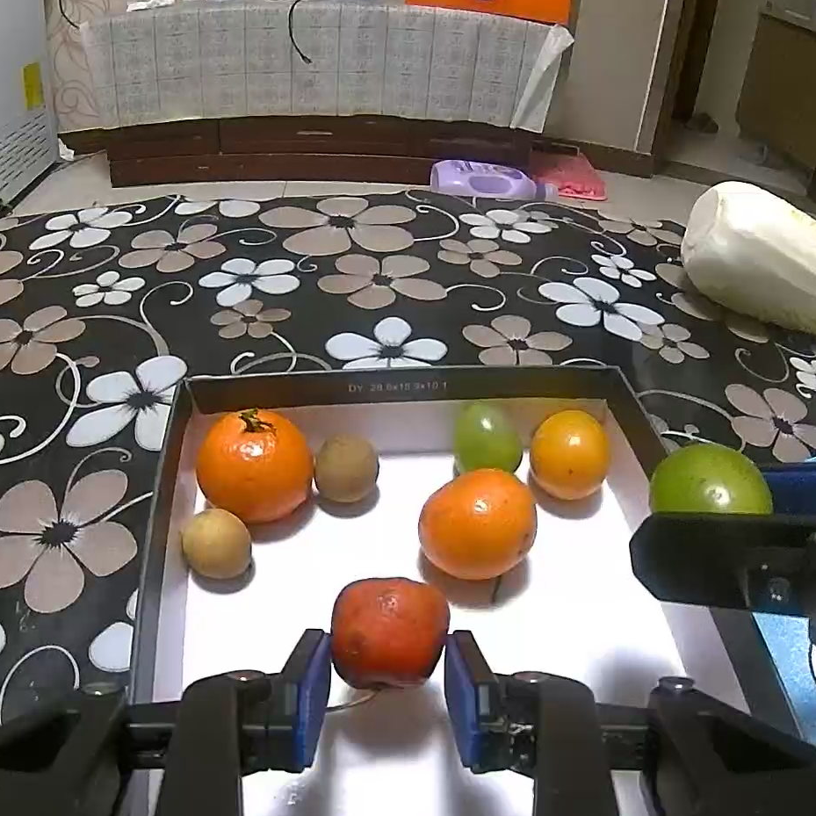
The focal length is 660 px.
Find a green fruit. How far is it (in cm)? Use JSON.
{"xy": [486, 434], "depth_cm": 24.6}
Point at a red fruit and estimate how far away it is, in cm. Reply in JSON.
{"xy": [388, 631], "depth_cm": 14.9}
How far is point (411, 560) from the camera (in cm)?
23.5
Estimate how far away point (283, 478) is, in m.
0.23
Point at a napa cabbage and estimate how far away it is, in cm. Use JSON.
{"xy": [799, 275], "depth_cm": 34.3}
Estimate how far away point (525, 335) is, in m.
0.35
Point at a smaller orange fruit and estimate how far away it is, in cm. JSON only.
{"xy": [567, 454], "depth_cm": 24.1}
